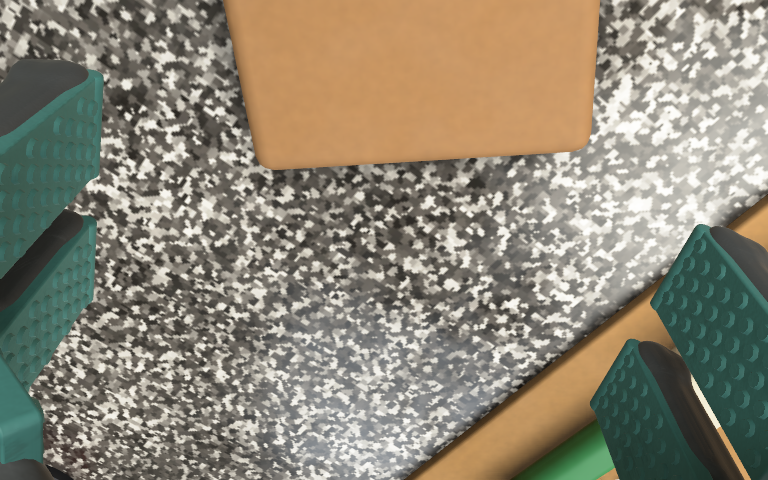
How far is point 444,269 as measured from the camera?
1.102 ft

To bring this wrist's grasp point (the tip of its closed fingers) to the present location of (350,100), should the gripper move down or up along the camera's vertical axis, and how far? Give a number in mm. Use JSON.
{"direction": "up", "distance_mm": 59}

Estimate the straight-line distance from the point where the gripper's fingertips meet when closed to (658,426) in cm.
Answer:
6.2

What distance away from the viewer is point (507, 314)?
1.142 ft

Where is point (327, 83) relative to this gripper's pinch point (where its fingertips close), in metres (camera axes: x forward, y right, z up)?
(0.125, -0.022, 0.065)

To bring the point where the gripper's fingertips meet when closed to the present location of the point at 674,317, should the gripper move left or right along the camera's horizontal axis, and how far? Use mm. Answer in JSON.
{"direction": "right", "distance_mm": 57}

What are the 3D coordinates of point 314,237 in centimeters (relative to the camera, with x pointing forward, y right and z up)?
(33.1, -3.4, 0.1)

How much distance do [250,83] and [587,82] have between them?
0.130 metres

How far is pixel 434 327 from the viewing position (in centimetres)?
35.5

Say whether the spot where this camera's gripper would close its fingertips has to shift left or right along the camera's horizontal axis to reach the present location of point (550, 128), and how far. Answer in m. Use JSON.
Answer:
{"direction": "right", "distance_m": 0.066}

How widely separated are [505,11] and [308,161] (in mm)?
97

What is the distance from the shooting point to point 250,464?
420mm

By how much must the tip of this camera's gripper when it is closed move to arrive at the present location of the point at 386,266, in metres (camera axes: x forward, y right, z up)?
(0.201, 0.002, -0.009)

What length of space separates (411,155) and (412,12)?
0.187 feet

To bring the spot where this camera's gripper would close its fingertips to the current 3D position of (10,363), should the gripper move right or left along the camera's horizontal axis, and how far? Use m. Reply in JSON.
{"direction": "left", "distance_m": 0.058}

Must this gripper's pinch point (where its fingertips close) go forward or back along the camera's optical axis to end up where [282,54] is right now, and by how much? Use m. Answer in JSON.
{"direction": "forward", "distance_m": 0.120}

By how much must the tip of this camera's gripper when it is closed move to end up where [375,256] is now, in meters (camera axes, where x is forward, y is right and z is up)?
(0.199, -0.004, -0.004)

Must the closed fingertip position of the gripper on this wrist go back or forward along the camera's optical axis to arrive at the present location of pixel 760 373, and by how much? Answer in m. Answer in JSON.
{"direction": "back", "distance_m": 0.031}

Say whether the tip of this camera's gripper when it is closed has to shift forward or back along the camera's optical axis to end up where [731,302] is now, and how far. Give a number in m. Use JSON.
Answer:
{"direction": "back", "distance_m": 0.020}

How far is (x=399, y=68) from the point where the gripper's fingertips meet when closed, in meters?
0.139
